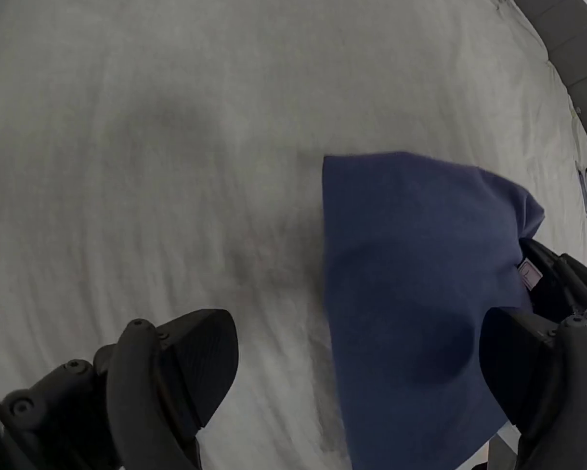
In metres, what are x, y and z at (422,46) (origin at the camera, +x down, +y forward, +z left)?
(-0.191, 0.208, -0.124)

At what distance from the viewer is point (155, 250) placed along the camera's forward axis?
0.357 feet

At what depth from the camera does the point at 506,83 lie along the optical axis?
0.293 metres

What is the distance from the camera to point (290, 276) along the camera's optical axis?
130 mm

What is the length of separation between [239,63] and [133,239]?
107 millimetres

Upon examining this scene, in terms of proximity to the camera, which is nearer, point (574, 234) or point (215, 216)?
point (215, 216)

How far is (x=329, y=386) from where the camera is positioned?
12.8 centimetres

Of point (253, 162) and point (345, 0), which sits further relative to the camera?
point (345, 0)

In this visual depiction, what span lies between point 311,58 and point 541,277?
238 mm

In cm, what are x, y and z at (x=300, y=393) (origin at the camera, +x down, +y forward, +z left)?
(7.8, 12.2, 0.1)

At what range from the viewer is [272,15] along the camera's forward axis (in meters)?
0.145

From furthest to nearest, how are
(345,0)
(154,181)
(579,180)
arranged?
(579,180)
(345,0)
(154,181)

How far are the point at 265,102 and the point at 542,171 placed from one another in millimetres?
430

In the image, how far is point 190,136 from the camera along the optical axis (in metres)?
0.120

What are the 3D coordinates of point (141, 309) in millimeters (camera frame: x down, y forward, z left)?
(32, 103, 64)

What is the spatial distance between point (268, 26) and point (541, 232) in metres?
0.386

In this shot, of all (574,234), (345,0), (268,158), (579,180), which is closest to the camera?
(268,158)

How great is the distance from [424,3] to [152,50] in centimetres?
34.3

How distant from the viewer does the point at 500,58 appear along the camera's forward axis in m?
0.308

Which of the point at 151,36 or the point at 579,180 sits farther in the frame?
the point at 579,180

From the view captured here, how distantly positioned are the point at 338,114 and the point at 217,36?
0.090m

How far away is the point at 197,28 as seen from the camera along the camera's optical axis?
12.4 centimetres

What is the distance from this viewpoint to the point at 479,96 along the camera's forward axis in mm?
240
